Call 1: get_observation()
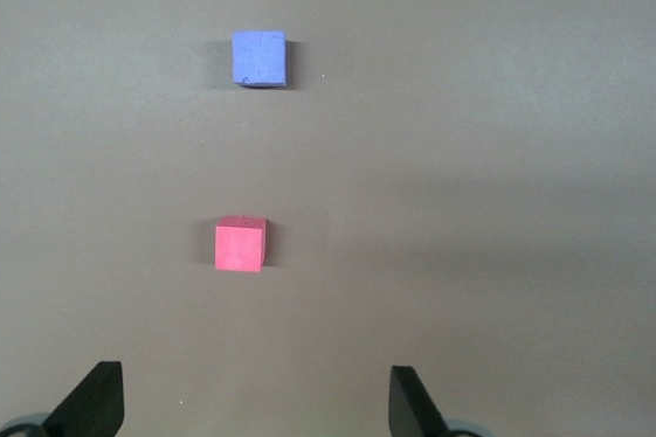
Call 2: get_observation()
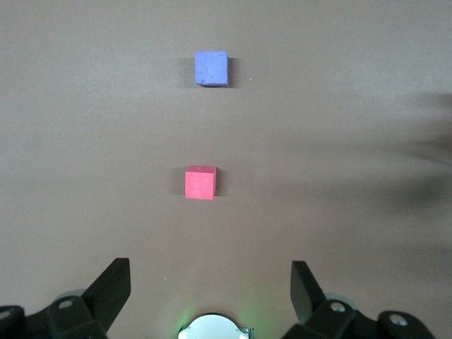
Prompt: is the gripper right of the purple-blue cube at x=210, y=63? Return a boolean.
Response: True

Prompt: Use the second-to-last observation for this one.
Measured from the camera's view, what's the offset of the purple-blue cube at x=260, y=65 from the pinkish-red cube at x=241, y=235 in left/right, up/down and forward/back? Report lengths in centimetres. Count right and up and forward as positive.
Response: 2.6, 20.1, -4.4

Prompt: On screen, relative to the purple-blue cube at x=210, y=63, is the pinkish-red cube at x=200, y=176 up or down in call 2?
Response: down

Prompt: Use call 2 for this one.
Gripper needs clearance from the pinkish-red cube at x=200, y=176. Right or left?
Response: right

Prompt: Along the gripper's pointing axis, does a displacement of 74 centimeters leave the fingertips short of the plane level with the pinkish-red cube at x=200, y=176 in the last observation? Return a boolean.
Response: False

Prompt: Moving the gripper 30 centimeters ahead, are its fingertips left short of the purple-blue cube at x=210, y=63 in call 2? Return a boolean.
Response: True

